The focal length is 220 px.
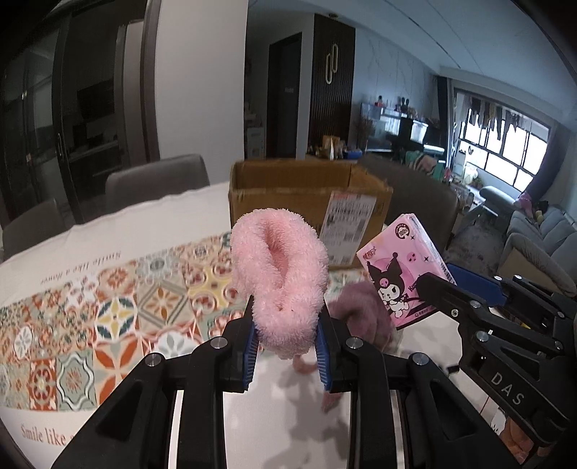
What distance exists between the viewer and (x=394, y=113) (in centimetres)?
273.0

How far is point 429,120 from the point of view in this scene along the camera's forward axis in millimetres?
3186

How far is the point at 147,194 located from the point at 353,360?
2.381ft

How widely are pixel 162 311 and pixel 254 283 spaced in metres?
0.253

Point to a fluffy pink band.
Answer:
(277, 267)

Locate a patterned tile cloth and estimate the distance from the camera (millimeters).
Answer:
(108, 307), 268 millimeters

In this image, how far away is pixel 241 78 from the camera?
112.2 centimetres

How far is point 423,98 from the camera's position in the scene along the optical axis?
9.499 feet

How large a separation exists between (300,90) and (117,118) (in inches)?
83.20

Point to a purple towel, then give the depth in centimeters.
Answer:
[360,307], 23.7 centimeters

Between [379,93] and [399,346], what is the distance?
3.502m

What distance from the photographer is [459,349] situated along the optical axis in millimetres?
231

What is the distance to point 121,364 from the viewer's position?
0.199 metres

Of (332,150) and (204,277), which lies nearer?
(204,277)

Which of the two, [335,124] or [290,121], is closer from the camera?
[335,124]

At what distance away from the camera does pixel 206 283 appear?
334 mm

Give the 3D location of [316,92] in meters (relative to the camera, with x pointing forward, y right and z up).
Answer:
(2.135, 0.361, 1.788)

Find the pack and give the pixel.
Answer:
[400, 267]

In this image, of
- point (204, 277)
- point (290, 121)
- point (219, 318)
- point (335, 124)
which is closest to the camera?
point (219, 318)

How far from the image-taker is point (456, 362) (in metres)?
0.214

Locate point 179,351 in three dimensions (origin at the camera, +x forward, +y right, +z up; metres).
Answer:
(0.233, -0.135, -0.134)
